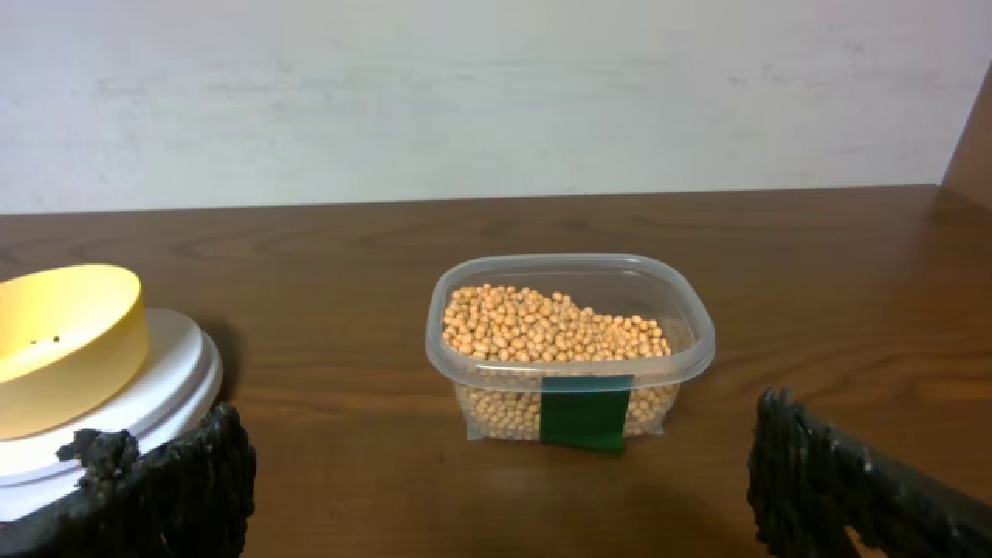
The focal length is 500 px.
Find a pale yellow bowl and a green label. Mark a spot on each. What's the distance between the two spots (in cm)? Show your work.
Pale yellow bowl: pixel (98, 357), depth ≈ 26.2 cm
Green label: pixel (583, 416), depth ≈ 26.8 cm
Offset in the image plane ≈ 25.8 cm
Depth offset = 26.8 − 26.2 = 0.6 cm
Distance = √(offset in the image plane² + depth offset²) = √(25.8² + 0.6²) = 25.8 cm
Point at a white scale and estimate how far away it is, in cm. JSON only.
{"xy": [160, 405], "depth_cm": 28.4}
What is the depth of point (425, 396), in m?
0.336
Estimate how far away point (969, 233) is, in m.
0.502
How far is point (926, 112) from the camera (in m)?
0.559
